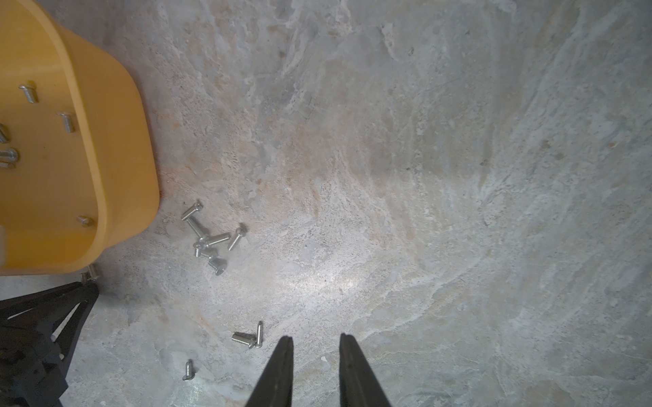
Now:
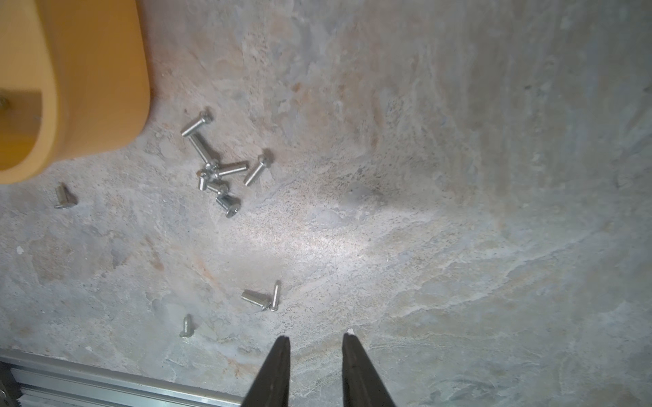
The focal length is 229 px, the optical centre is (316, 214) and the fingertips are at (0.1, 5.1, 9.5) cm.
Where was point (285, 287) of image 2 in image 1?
[266, 326]
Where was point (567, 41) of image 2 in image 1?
[424, 141]
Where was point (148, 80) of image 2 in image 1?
[158, 186]
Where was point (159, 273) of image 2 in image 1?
[165, 326]
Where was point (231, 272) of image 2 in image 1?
[223, 318]
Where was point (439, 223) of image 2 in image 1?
[373, 263]
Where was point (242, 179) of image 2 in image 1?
[226, 245]
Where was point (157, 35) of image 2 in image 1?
[164, 158]
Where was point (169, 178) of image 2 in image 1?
[173, 250]
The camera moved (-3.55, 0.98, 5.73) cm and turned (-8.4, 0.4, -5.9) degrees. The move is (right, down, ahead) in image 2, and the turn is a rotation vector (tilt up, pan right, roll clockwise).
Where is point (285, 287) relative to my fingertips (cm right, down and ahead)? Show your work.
Same point in image 1: (266, 326)
Lens distortion: small
Without the rotation = (266, 326) rotated by (8.4, -0.4, 5.9) degrees = (258, 282)
Shift in x = 258 - 285 = -27 px
Pixels from centre = 258 - 316 = -58 px
Depth = (focal length · move right - pixels from centre · move ahead) / shift = (229 · (-3.55) - (-58) · 5.73) / (-27) = (-812.95 - (-332.34)) / (-27) = -480.61 / (-27) = 17.8 cm
Right of the camera ≈ -2.4 cm
Down from the camera ≈ 5.3 cm
From the fingertips = (right, down, depth) - fingertips = (-2.4, 5.3, 17.8) - (0.1, 5.1, 9.5) = (-2.5, 0.2, 8.3) cm
Between the fingers? no
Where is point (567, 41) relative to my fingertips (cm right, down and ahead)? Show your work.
Same point in image 1: (424, 141)
Lens distortion: small
Without the rotation = (424, 141) rotated by (8.4, -0.4, 5.9) degrees = (437, 115)
Shift in x = 437 - 567 = -130 px
Pixels from centre = 437 - 316 = 121 px
Depth = (focal length · move right - pixels from centre · move ahead) / shift = (229 · (-3.55) - 121 · 5.73) / (-130) = (-812.95 - 693.33) / (-130) = -1506.28 / (-130) = 11.6 cm
Right of the camera ≈ 12.7 cm
Down from the camera ≈ -8.2 cm
From the fingertips = (right, down, depth) - fingertips = (12.7, -8.2, 11.6) - (0.1, 5.1, 9.5) = (12.6, -13.3, 2.1) cm
Between the fingers? no
